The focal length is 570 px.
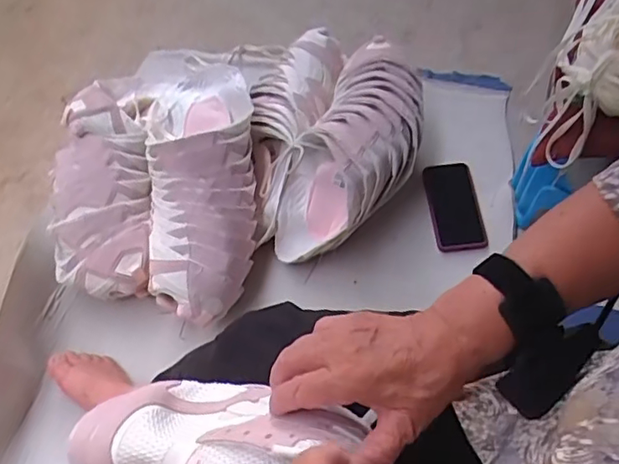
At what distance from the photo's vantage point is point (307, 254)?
88.3 cm

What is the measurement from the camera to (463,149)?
116.8 centimetres

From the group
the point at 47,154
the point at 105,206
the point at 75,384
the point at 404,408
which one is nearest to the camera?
the point at 404,408

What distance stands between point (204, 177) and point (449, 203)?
465mm

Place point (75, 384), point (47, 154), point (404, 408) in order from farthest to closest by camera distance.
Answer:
point (47, 154), point (75, 384), point (404, 408)

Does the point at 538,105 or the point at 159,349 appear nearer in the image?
the point at 538,105

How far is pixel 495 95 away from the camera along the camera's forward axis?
3.587ft

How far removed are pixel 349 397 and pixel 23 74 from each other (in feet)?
3.799

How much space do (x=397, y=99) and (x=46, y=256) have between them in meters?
0.614

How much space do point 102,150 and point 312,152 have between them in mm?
331

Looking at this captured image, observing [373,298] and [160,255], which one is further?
[373,298]

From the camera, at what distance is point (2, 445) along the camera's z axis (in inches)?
31.57

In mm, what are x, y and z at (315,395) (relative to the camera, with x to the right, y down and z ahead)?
(4, 100, 348)

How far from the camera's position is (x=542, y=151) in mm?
702

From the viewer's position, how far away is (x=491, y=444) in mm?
376

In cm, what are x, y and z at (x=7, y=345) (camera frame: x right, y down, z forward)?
(-42.1, 15.8, 80.9)

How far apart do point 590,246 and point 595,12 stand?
500 millimetres

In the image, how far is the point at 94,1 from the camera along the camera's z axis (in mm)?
1353

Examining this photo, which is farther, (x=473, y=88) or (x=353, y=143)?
(x=473, y=88)

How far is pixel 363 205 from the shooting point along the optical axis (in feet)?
2.774

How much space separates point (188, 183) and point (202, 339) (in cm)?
23.8

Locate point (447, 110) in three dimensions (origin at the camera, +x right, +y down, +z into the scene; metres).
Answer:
(0.268, -0.234, 1.086)

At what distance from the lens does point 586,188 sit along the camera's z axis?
0.358 metres
